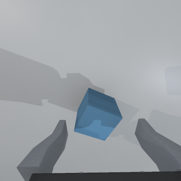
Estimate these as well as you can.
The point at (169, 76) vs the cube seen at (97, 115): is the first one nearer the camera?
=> no
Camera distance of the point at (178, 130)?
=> 16.4 cm
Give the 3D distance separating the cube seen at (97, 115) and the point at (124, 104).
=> 5.8 cm
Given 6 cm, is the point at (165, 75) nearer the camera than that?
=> no
